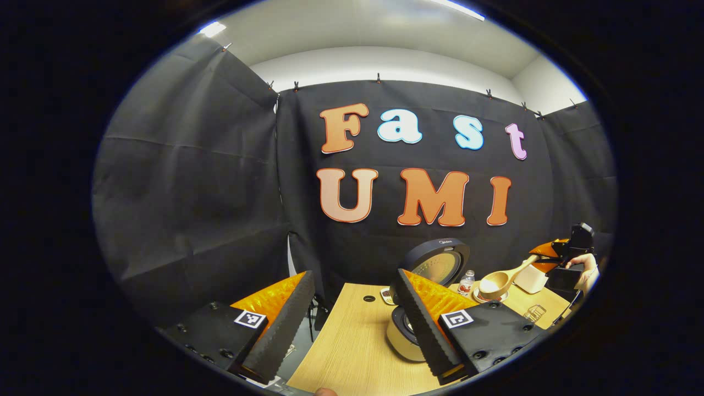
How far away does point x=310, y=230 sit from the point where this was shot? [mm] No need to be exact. 1014 millimetres
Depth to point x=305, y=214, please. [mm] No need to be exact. 995 millimetres
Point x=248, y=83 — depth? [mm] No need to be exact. 590 millimetres
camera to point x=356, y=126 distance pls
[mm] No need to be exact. 873 millimetres
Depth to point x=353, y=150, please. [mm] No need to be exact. 879 millimetres
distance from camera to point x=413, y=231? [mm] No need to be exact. 852 millimetres
